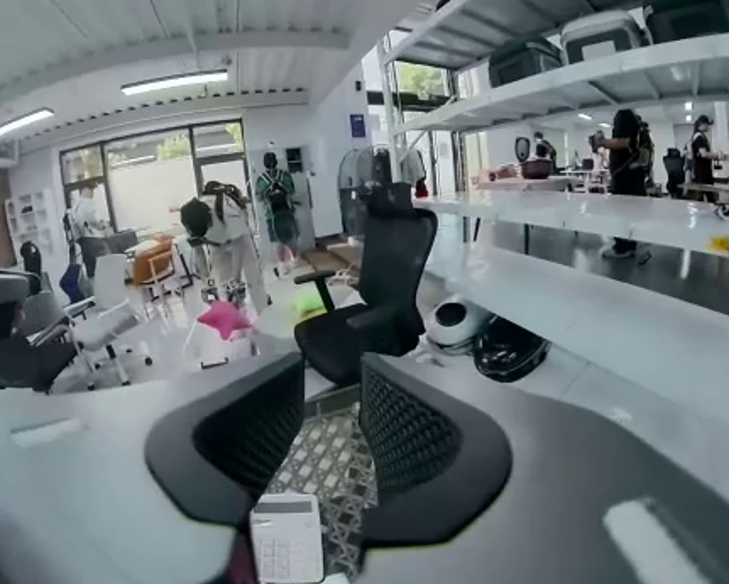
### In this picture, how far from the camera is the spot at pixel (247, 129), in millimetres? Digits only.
3326

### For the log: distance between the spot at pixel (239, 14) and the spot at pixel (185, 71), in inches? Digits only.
52.7

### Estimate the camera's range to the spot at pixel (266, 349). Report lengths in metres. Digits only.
1.738

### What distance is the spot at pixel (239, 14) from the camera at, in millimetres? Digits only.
1209

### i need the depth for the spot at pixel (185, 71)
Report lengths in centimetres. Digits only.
187.8

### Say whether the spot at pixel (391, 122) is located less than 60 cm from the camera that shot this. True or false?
false

